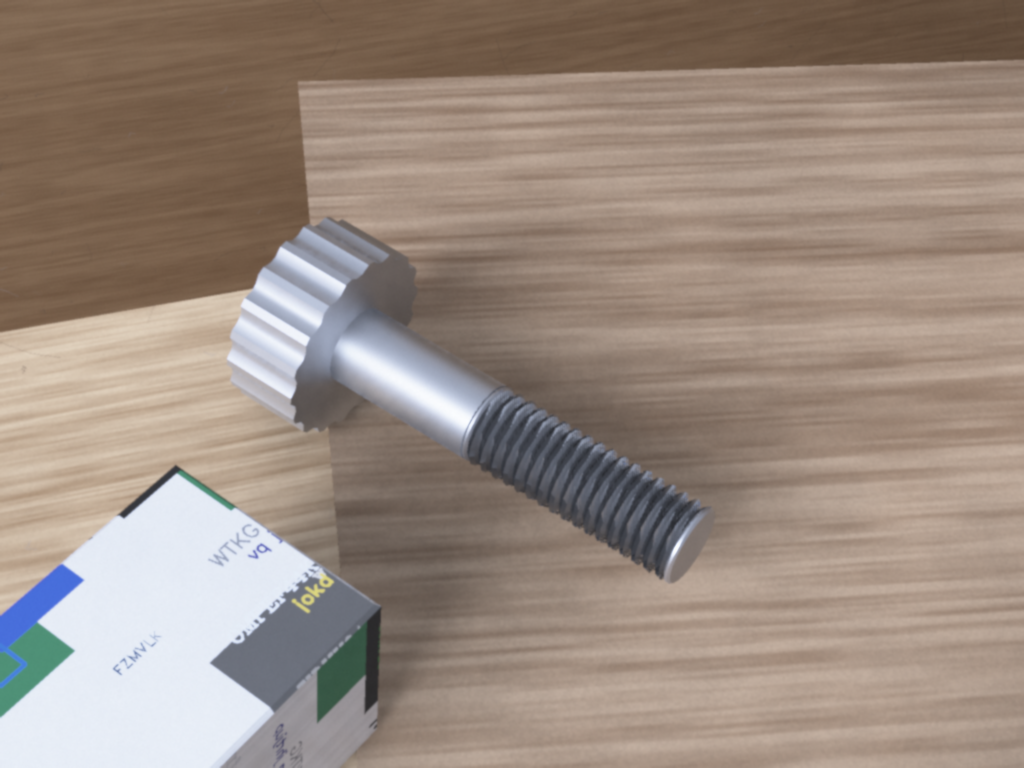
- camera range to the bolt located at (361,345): 38.1 centimeters.
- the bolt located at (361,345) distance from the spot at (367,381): 0.7 centimeters.
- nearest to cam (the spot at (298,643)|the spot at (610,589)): The spot at (298,643).
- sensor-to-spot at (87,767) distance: 30.5 centimeters.
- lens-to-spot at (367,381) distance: 38.1 centimeters.
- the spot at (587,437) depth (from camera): 37.0 centimeters.
